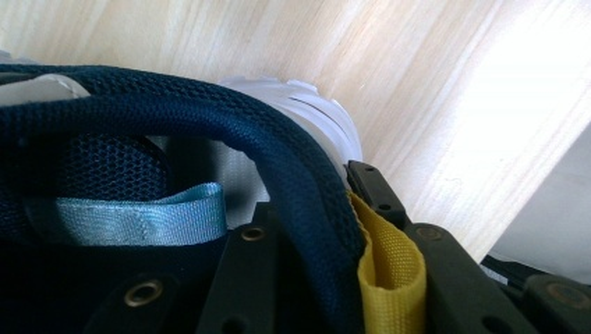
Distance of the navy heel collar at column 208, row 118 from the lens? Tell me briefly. Roughly 7.3cm.
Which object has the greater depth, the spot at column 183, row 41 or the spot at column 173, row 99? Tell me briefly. That would be the spot at column 183, row 41.
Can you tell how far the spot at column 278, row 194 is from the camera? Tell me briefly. Its depth is about 7.3cm.
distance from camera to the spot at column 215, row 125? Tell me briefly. I'd say 7.4cm.
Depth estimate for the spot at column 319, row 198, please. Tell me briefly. I'd estimate 7.2cm.
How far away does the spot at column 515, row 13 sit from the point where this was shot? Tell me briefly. 15.8cm, roughly.
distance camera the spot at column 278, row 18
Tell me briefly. I'd say 15.9cm.
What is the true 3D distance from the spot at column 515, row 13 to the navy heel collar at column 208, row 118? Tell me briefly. Around 17.5cm, point to point.
